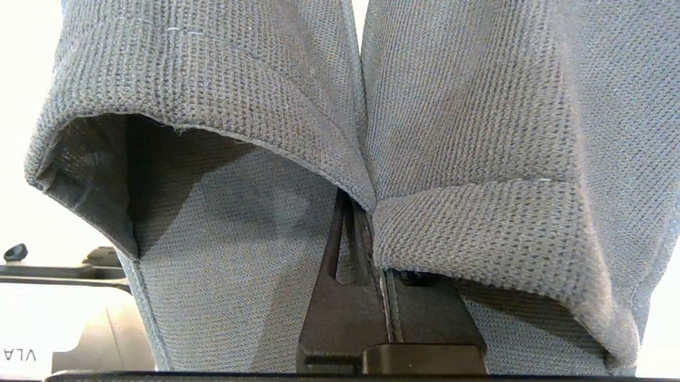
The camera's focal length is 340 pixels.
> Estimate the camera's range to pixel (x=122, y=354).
It's about 13.0in away.
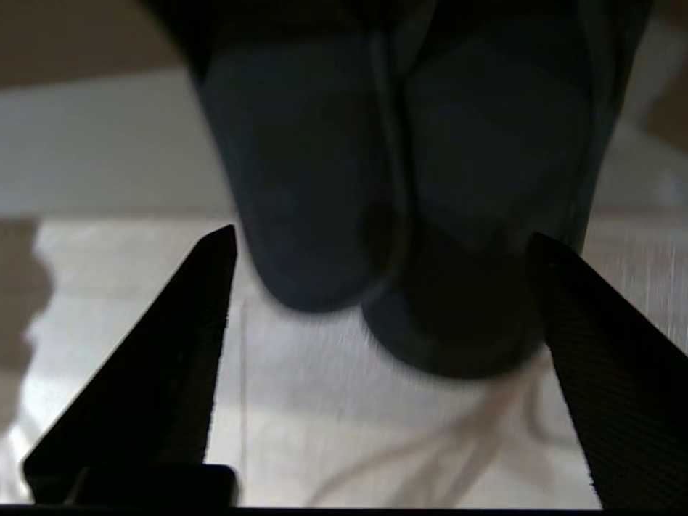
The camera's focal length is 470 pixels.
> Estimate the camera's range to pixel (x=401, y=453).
It's about 10.7in away.
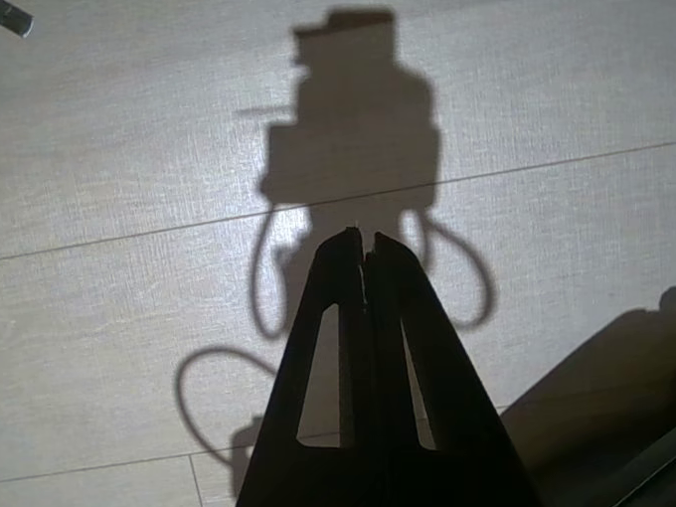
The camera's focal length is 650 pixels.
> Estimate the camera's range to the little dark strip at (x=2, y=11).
It's about 19.3in away.
